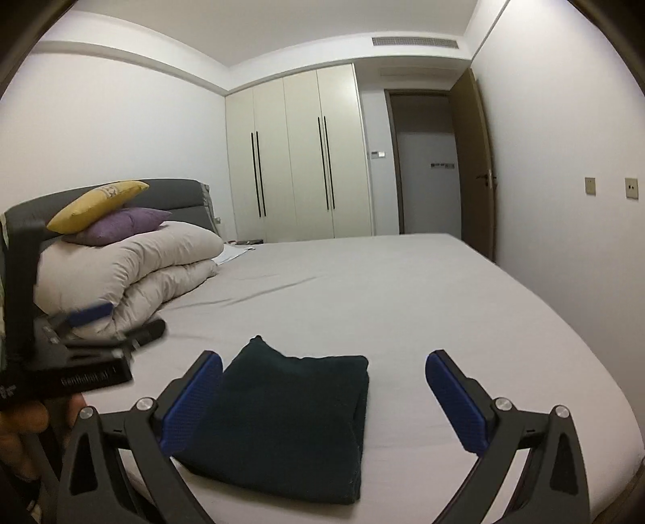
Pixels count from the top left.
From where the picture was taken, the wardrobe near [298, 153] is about 232 centimeters away.
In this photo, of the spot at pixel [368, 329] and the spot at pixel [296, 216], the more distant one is the spot at pixel [296, 216].
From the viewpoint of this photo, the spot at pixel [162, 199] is 150 centimeters away.
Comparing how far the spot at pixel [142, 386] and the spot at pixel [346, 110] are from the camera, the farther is the spot at pixel [346, 110].
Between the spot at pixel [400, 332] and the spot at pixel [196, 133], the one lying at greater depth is the spot at pixel [196, 133].
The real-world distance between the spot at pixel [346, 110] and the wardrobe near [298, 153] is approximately 68 centimeters.
